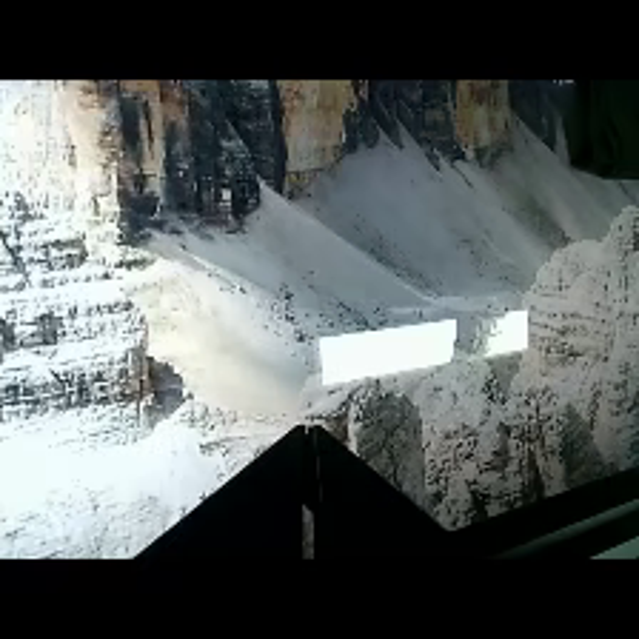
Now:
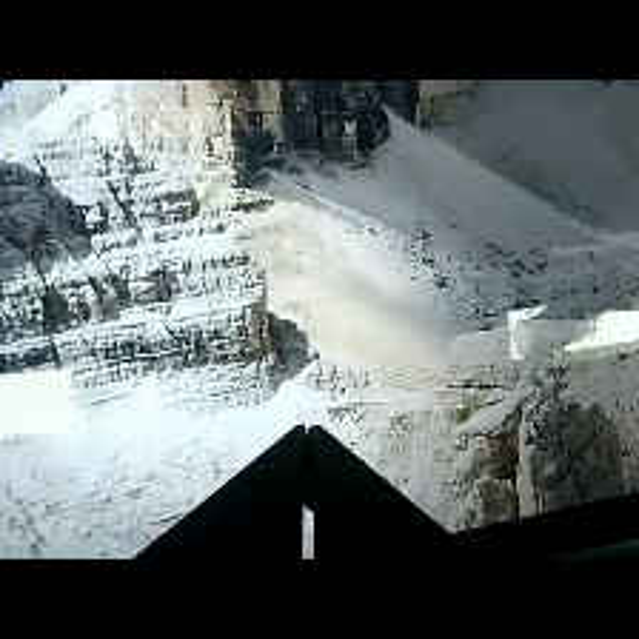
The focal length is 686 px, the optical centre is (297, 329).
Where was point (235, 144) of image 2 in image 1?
[120, 204]
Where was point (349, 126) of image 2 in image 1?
[226, 193]
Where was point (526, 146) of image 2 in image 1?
[372, 221]
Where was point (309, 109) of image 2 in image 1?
[190, 175]
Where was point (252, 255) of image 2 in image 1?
[135, 306]
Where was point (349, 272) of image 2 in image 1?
[222, 323]
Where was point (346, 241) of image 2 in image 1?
[220, 299]
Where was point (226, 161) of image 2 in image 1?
[111, 220]
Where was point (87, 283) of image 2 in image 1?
out of view
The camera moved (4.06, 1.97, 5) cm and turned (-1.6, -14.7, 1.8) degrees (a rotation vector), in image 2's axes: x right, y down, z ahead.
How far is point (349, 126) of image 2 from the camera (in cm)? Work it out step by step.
Match in image 1: (226, 193)
Lens distortion: small
Without the rotation = (226, 193) rotated by (1.6, 14.7, -1.8) degrees = (399, 172)
Shift in x = 399 - 349 = 50 px
Pixels from centre = 399 - 297 = 102 px
Depth = (focal length * move right - pixels from centre * move ahead) / shift = (686 * 4.06 - 102 * 5) / 50 = (2785.16 - 510) / 50 = 2275.16 / 50 = 45.5 cm
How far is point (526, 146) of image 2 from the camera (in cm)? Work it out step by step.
Match in image 1: (372, 221)
Lens distortion: small
Without the rotation = (372, 221) rotated by (1.6, 14.7, -1.8) degrees = (556, 188)
Shift in y = 188 - 146 = 42 px
Pixels from centre = 188 - 329 = -141 px
Depth = (focal length * move down - pixels from centre * move ahead) / shift = (686 * 1.97 - (-141) * 5) / 42 = (1351.42 - (-705)) / 42 = 2056.42 / 42 = 49.0 cm
